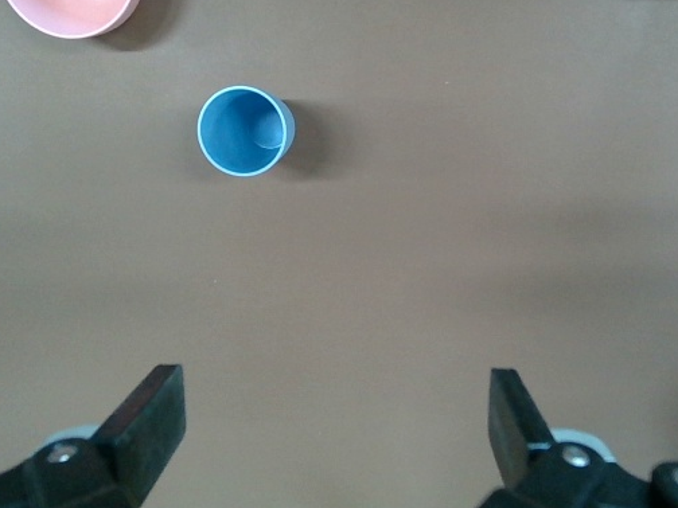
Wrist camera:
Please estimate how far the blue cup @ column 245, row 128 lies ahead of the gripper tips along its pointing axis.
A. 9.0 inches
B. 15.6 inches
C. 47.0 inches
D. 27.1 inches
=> B
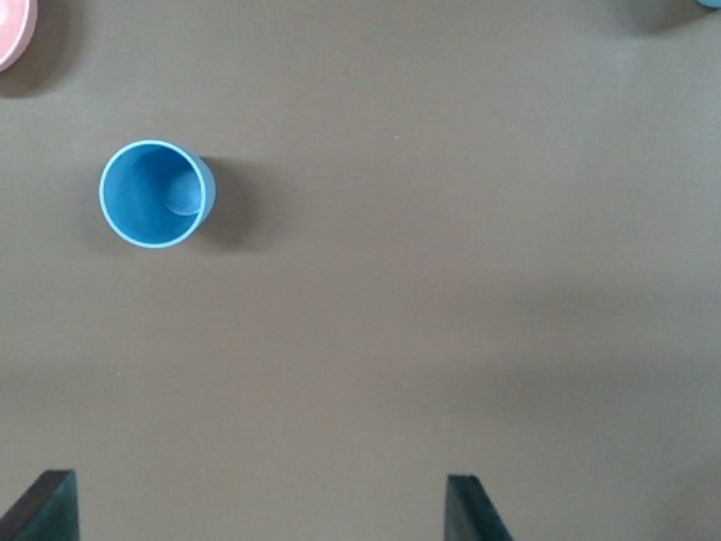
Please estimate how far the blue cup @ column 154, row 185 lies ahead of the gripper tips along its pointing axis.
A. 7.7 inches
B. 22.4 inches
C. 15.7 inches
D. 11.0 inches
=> C
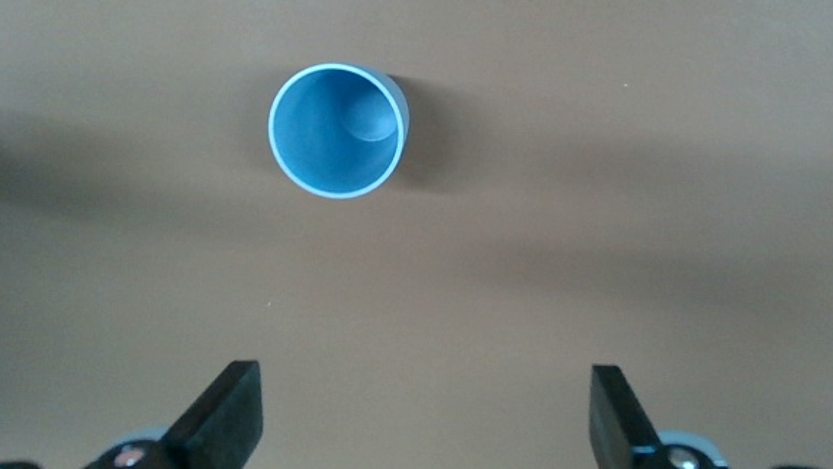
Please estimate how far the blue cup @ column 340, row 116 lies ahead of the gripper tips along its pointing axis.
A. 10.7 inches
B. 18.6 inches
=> A
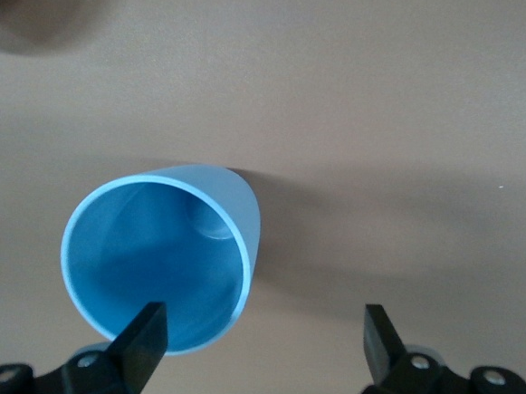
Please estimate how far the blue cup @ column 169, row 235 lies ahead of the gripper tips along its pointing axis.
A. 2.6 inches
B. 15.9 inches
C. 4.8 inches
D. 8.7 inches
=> A
